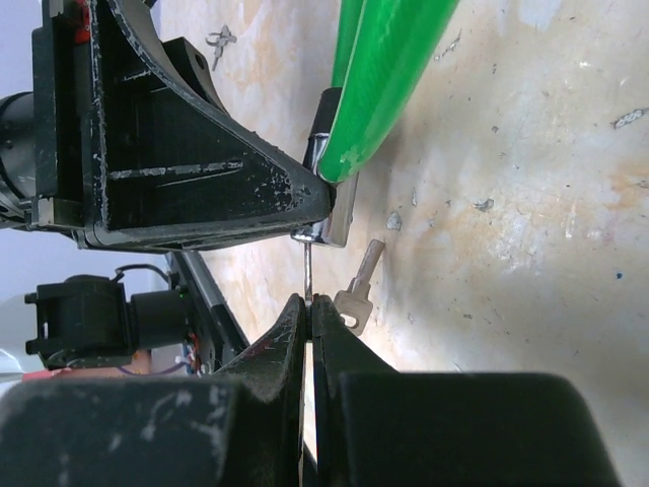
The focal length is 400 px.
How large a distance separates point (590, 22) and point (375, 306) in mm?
122

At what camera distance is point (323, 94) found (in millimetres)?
150

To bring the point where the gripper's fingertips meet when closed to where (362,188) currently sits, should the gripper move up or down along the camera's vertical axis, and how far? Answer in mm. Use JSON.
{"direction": "up", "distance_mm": 46}

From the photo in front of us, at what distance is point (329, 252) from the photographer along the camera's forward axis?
20.7 centimetres

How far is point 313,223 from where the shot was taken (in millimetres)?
142

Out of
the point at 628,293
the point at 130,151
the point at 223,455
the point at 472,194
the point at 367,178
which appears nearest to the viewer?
the point at 223,455

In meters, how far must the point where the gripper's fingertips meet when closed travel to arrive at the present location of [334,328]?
0.044

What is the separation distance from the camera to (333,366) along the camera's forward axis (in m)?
0.080

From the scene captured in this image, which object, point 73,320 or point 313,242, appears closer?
point 313,242

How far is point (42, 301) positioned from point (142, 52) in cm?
31.9

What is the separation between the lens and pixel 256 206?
140 mm

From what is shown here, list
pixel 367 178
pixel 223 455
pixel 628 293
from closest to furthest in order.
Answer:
pixel 223 455 → pixel 628 293 → pixel 367 178

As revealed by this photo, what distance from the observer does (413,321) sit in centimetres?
15.7

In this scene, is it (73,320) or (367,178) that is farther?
(73,320)

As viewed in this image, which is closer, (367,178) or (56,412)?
(56,412)

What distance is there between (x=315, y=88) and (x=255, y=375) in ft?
0.548

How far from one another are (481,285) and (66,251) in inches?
28.25

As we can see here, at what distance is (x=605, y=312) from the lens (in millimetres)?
97

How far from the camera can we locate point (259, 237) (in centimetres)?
17.3

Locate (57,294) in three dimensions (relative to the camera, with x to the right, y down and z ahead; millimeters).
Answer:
(-251, 45, 370)

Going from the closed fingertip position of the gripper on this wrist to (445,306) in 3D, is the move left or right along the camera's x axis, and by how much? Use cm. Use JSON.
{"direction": "right", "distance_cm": 4.7}

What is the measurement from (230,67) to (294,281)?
181 millimetres

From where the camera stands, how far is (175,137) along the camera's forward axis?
0.150 metres

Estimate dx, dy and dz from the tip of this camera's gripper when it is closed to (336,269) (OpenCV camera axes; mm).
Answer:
(10, -9, 52)

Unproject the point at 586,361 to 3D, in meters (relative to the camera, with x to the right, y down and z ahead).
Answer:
(0.068, 0.030, 0.102)

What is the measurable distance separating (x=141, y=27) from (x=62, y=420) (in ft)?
0.525

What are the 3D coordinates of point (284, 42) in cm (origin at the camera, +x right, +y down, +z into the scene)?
(-2.3, -11.8, 22.9)
